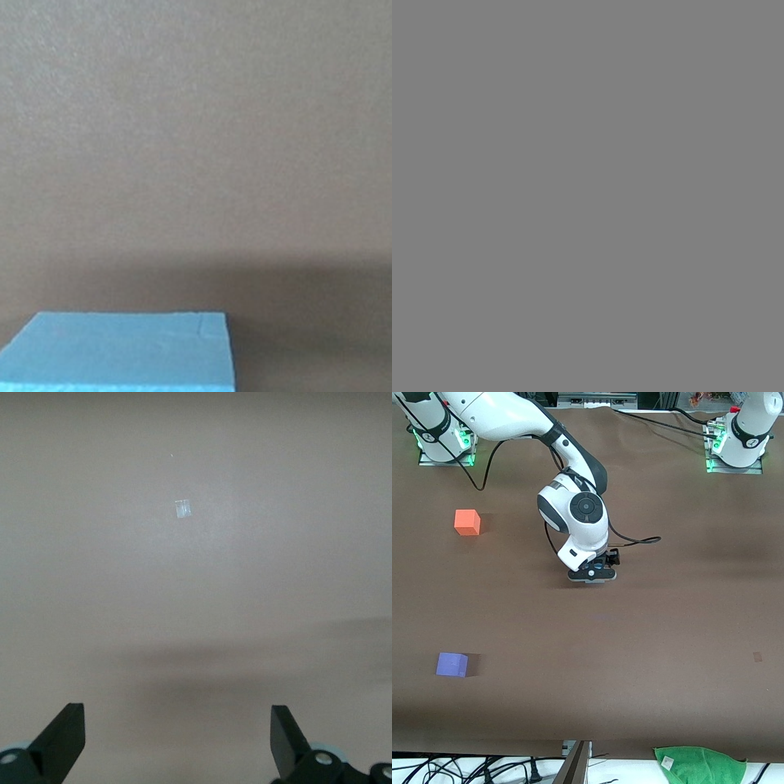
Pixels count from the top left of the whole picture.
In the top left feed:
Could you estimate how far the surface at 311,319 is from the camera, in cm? 19.1
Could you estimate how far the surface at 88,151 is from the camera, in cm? 18.8
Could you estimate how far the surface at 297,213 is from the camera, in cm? 18.9
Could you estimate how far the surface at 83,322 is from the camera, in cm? 18.0
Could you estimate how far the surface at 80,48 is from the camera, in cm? 18.7
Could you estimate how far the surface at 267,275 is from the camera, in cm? 19.0
